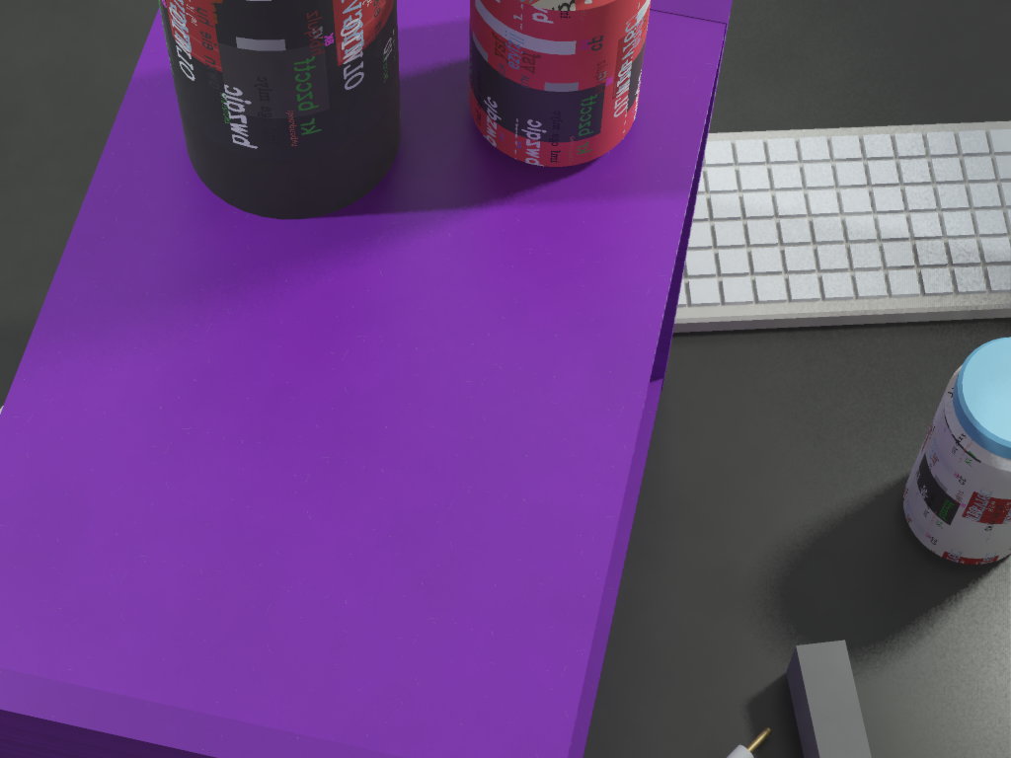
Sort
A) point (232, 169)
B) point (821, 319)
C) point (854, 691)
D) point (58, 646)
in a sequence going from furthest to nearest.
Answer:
point (821, 319), point (854, 691), point (232, 169), point (58, 646)

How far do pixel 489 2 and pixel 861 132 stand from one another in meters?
0.513

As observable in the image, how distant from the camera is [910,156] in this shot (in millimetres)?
1222

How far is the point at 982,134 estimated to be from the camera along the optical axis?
1229 millimetres

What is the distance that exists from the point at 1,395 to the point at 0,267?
0.084 metres

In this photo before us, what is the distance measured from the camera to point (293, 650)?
737 mm

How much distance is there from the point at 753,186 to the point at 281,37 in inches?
20.81

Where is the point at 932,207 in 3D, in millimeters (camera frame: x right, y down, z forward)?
(247, -99, 1203)

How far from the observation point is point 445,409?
2.578 feet

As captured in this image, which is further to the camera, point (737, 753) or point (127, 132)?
point (737, 753)

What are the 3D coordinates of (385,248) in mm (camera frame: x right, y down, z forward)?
(-47, -52, 821)

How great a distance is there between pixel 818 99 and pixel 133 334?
58.9 centimetres

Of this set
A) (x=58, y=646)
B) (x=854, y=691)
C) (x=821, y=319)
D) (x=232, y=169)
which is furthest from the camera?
(x=821, y=319)

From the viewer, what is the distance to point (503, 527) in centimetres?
76.2

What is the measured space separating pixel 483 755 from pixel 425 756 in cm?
2.0

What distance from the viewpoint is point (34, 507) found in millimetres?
762

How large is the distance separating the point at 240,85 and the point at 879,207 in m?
0.547

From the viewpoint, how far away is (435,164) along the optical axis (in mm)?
841

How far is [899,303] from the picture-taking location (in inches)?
46.20

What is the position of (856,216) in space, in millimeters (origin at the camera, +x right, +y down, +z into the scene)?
(203, -94, 1198)

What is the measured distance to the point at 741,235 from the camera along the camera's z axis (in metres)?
1.190

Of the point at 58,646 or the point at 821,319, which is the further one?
the point at 821,319

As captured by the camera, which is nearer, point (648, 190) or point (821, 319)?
point (648, 190)
